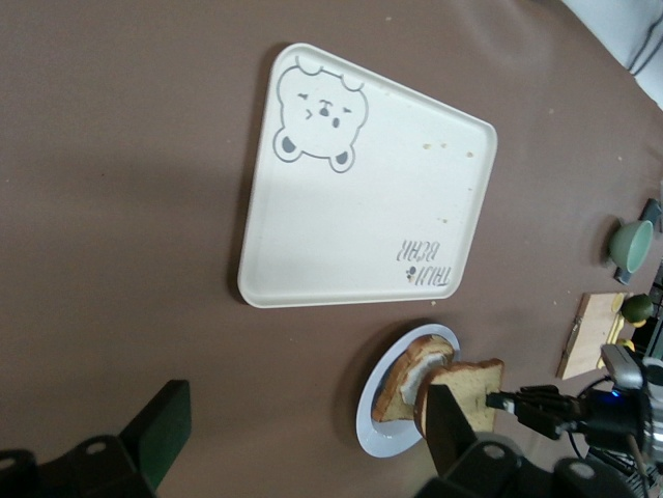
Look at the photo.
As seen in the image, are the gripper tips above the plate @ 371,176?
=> No.
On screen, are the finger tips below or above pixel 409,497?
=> Above.
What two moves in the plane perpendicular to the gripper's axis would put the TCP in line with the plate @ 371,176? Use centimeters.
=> 5.3cm to the right, 12.5cm up.
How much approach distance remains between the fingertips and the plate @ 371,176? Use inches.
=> About 12.8in.
